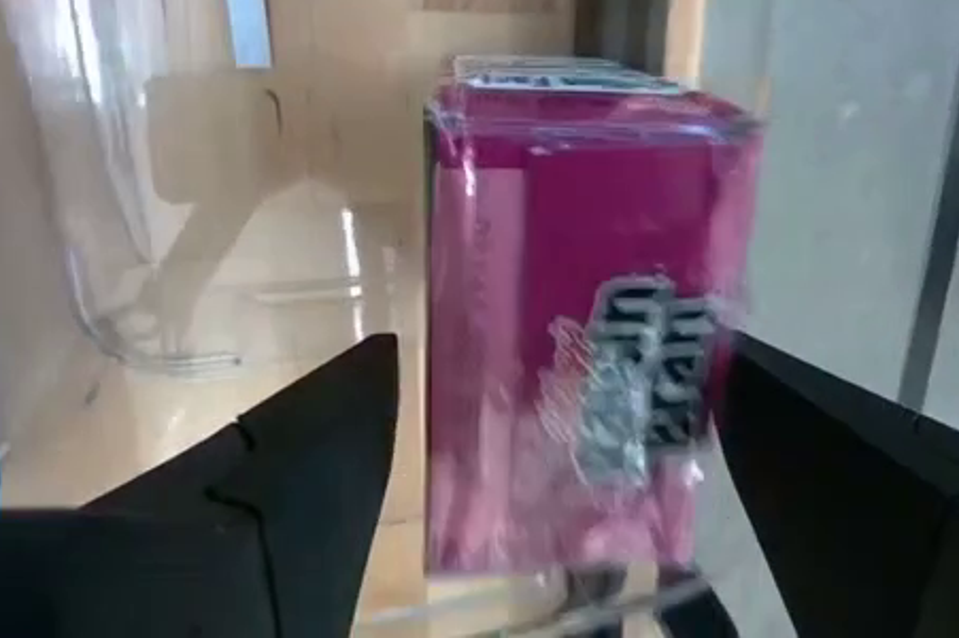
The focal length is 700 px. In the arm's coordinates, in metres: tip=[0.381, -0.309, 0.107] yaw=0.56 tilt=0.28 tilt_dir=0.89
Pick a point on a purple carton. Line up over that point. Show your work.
Purple carton: pixel (583, 341)
Going straight down, the gripper lands at: (571, 373)
Error right in the image ~ -0.005 m
Error up in the image ~ 0.013 m
Image right, in the arm's axes = (cos(yaw), sin(yaw)) = (cos(0.56), sin(0.56)) = (0.847, 0.531)
Image up, in the arm's axes = (-sin(yaw), cos(yaw)) = (-0.531, 0.847)
Move = error right * image right + error up * image up = -0.005 * (0.847, 0.531) + 0.013 * (-0.531, 0.847) = (-0.011, 0.008) m
Goal = tip + move = (0.381, -0.309) + (-0.011, 0.008) = (0.370, -0.301) m
Length of the move = sqrt((-0.011)**2 + 0.008**2) = 0.014 m
Lined up before the move (within 0.02 m)? 0.014 < 0.02, so yes
